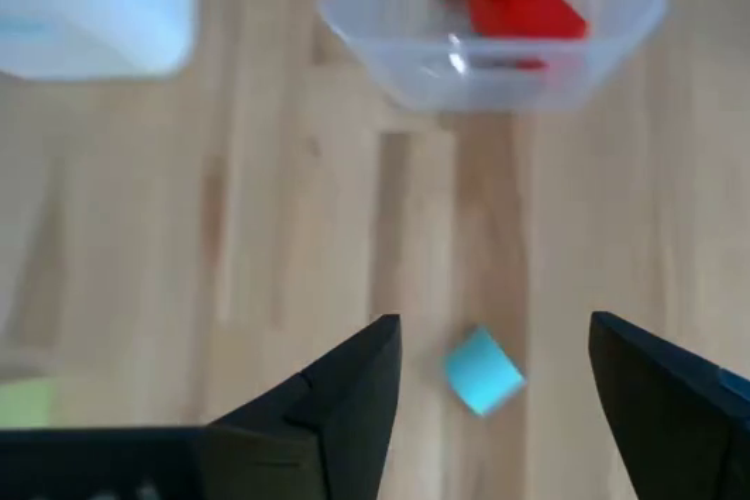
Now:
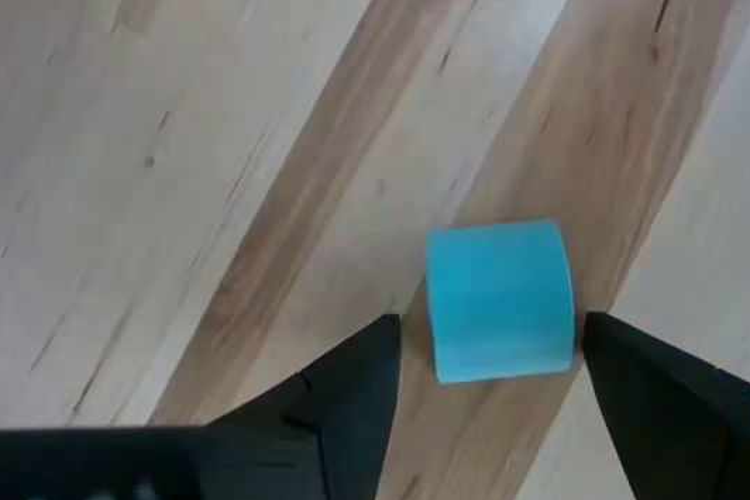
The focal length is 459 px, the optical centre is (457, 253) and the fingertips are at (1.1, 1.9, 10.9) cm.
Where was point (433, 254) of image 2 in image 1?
[450, 363]
